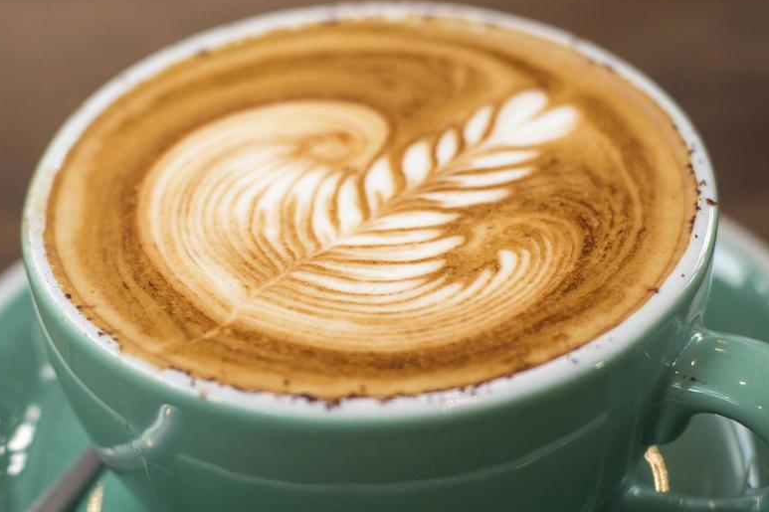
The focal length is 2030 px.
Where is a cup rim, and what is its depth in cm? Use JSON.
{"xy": [369, 404], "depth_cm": 27.8}
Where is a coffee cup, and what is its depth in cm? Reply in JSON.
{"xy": [421, 441], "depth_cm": 27.9}
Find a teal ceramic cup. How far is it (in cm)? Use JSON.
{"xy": [445, 447], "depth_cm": 28.0}
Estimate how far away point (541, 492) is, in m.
0.29
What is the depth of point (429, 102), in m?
0.34
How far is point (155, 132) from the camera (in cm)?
34.4
